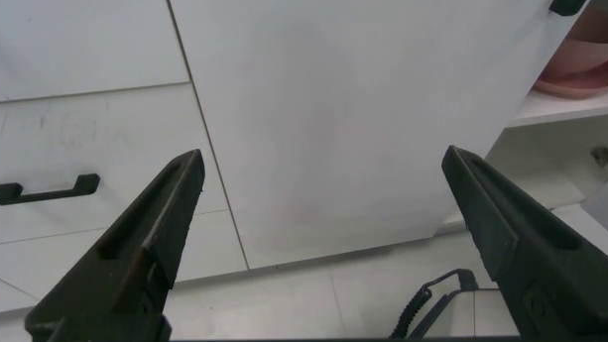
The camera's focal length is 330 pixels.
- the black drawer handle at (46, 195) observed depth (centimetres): 36
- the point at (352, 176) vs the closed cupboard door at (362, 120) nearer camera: closed cupboard door at (362, 120)
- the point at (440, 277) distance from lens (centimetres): 76
